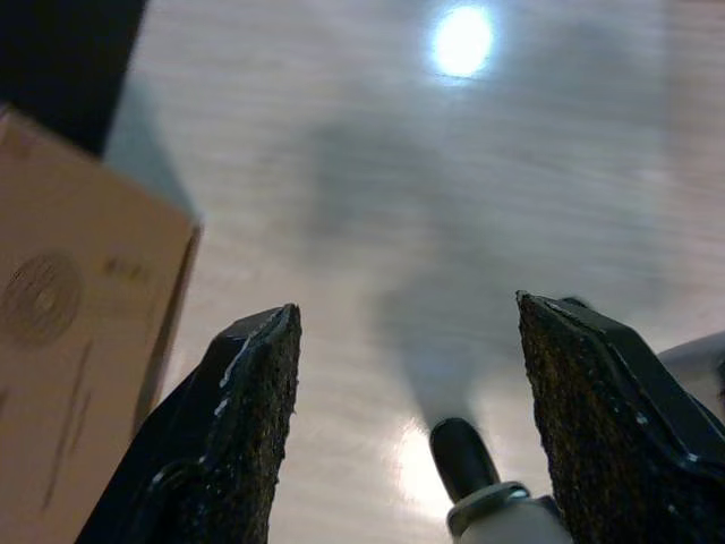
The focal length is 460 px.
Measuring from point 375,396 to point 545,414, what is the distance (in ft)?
1.705

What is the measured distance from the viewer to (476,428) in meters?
0.587

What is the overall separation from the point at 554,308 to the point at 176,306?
0.617 metres

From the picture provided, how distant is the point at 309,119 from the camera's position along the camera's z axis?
741 millimetres

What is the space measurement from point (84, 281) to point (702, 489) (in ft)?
1.534

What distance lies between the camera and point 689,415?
62mm

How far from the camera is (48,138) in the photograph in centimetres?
31.8

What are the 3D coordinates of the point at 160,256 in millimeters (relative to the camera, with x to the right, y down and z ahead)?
(-253, -21, 564)

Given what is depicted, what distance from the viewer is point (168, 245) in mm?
580

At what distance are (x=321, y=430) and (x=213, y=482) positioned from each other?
22.47 inches

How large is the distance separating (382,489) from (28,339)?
0.428 metres

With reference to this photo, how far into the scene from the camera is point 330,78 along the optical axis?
75.9 centimetres

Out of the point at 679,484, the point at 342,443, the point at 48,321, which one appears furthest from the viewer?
the point at 342,443

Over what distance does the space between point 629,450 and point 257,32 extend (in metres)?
0.872

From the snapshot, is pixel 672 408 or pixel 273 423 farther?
pixel 273 423

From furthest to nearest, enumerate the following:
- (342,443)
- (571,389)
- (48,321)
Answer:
1. (342,443)
2. (48,321)
3. (571,389)

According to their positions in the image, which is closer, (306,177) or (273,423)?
(273,423)

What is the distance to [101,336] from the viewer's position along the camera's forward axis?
46.9 cm

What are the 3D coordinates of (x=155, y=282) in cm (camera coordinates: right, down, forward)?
(-25.9, 1.1, 56.6)

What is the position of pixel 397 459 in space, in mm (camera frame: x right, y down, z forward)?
(39, 237, 590)

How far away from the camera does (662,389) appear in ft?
0.218

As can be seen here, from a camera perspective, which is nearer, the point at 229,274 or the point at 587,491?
the point at 587,491

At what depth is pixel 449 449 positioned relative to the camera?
0.551m
